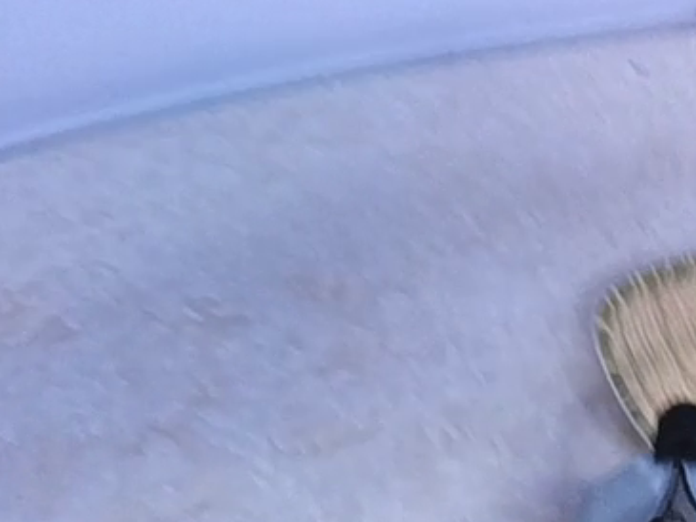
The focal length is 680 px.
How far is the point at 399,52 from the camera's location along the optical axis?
65.6 cm

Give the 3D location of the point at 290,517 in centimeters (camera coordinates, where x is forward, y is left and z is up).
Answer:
(38.6, 3.4, -15.5)

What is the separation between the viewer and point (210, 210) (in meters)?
0.519

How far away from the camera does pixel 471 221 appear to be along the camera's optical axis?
527 mm

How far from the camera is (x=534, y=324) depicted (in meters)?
0.476

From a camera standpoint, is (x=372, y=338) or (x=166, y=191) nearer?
(x=372, y=338)

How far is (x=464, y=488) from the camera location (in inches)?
15.81

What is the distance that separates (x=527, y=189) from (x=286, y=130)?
21.2 centimetres

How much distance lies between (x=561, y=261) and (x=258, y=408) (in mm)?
257

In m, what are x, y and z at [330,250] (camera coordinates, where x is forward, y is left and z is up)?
(0.503, 0.013, 0.008)

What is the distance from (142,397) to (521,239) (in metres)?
0.307

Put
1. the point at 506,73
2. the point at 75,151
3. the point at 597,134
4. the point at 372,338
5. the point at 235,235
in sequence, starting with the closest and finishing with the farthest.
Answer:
the point at 372,338
the point at 235,235
the point at 75,151
the point at 597,134
the point at 506,73

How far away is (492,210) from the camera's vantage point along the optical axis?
53.5 cm

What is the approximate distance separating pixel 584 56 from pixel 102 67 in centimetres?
49.1

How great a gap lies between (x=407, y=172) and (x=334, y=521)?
0.291 meters

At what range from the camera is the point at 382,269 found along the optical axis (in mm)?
497

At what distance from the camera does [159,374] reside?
435mm

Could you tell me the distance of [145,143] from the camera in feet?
1.834

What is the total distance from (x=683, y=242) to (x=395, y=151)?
0.262 m

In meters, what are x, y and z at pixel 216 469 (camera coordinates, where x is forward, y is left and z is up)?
(0.401, 0.081, -0.130)

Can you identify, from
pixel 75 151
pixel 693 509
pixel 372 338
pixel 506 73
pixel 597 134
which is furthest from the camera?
pixel 506 73

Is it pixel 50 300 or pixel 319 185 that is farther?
pixel 319 185

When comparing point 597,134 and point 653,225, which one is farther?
point 597,134
